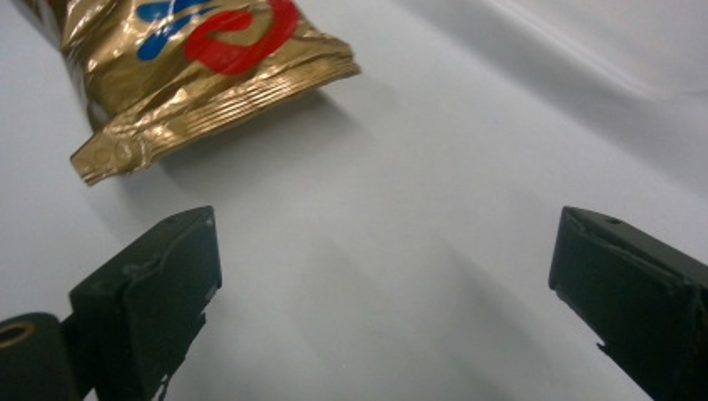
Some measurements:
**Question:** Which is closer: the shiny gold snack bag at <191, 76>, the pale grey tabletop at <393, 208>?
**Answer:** the shiny gold snack bag

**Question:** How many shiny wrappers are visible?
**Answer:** There is one shiny wrapper.

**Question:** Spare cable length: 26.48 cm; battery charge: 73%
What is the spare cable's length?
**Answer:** 26.48 cm

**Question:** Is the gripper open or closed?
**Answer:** It is open

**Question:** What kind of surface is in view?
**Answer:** A smooth, pale grey surface

